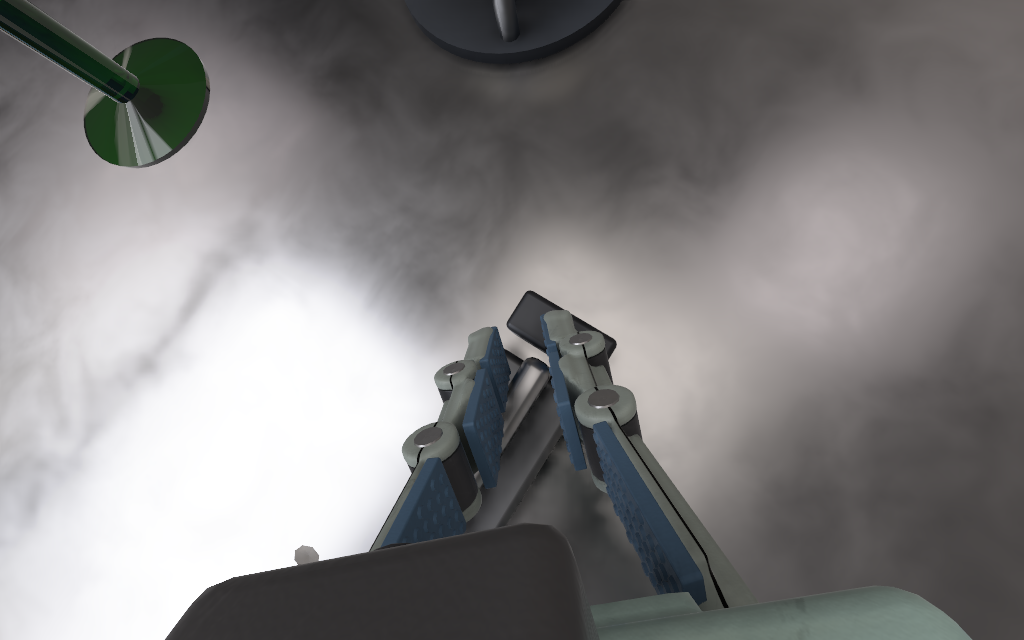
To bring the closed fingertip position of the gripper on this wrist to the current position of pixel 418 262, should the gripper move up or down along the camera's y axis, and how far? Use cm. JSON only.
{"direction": "up", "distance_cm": 5.1}

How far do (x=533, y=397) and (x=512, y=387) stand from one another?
1.0 cm

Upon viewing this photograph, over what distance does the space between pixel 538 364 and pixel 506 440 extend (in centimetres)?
3.6

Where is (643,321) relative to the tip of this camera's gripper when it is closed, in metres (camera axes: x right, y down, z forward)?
(0.062, -0.017, 0.045)

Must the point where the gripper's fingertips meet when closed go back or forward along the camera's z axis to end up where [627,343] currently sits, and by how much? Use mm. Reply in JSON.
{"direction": "forward", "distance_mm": 45}

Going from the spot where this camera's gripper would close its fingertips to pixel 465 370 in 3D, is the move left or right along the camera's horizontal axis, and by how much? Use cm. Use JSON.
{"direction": "left", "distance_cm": 2.2}

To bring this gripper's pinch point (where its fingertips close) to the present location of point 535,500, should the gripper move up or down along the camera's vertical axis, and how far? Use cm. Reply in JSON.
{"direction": "down", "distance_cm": 7.2}

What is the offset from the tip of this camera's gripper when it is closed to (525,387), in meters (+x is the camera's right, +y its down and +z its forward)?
(0.001, 0.012, 0.014)

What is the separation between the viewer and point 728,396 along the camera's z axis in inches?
8.05

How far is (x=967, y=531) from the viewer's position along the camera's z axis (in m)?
0.181

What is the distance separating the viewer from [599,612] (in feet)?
0.166

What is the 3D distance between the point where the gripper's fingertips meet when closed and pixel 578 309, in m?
0.064

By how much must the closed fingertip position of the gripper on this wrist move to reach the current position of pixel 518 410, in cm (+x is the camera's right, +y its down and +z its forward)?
(-0.3, 2.1, 1.4)

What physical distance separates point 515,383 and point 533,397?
0.39 inches

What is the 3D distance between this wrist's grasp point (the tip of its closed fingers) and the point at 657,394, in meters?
0.079

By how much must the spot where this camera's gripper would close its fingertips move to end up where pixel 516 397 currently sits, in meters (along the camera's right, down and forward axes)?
(-0.003, 0.016, 0.014)

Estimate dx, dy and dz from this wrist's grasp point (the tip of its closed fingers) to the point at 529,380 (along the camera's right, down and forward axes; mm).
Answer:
(2, 8, 14)

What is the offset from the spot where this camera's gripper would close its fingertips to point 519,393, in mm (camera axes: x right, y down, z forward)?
(-2, 14, 14)

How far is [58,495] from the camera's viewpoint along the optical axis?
254 mm

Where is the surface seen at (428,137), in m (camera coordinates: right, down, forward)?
(-0.050, -0.109, 0.253)
